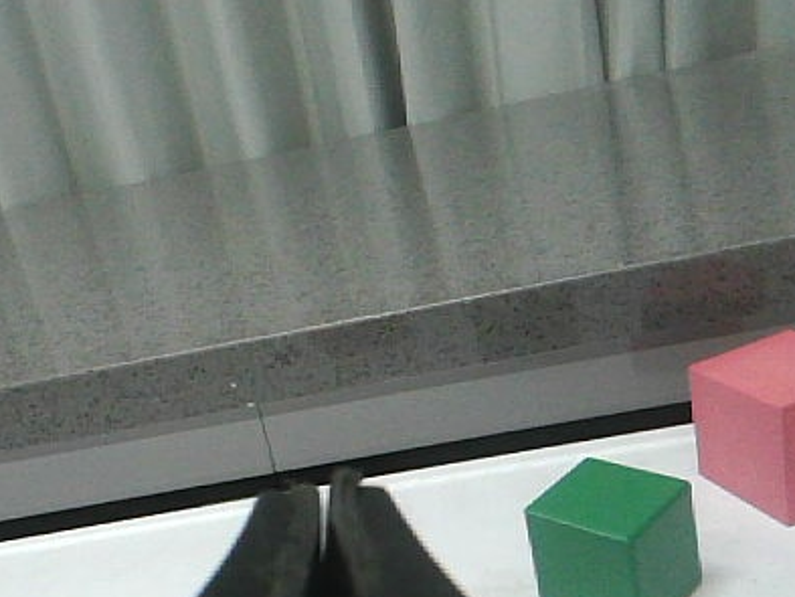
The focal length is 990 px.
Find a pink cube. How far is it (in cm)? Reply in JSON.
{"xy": [793, 409], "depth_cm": 42.9}
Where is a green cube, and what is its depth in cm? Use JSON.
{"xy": [613, 535], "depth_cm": 38.6}
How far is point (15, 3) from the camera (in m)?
1.150
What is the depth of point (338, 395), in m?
0.557
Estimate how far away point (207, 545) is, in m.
0.544
